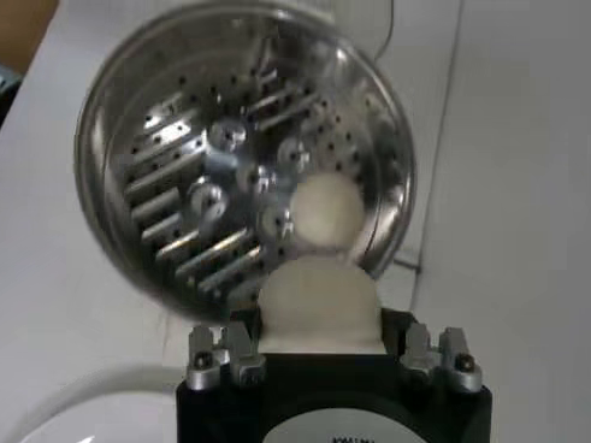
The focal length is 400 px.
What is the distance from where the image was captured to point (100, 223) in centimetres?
31.4

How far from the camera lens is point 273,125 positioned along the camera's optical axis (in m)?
0.428

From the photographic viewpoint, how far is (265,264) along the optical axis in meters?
0.399

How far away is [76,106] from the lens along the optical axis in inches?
20.93

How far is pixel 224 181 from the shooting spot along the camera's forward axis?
0.407m

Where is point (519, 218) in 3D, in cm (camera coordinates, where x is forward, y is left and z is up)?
(64.1, -37.0, 0.5)

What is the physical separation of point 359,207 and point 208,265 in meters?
0.159

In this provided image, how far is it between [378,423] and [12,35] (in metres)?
1.596

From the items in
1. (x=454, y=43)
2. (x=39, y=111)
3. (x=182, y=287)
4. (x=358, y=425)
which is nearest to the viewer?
(x=358, y=425)

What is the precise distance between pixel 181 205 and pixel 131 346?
0.216 meters

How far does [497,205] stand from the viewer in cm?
63.7

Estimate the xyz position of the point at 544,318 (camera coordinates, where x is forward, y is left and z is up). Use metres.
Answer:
(0.615, -0.396, -0.154)

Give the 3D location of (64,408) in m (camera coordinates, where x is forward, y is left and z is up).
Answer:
(0.462, 0.271, -0.220)

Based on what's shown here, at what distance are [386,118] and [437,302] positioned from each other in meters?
0.322

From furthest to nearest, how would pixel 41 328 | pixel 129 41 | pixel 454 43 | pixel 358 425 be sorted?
pixel 454 43 > pixel 41 328 > pixel 129 41 > pixel 358 425

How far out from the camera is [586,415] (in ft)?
1.957

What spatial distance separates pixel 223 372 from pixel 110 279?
40.1cm

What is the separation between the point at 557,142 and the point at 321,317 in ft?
2.243

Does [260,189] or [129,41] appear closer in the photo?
[129,41]

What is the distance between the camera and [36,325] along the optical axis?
47.3cm

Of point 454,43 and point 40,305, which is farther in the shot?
point 454,43

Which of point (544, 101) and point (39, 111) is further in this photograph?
point (544, 101)

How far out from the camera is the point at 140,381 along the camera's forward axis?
483mm
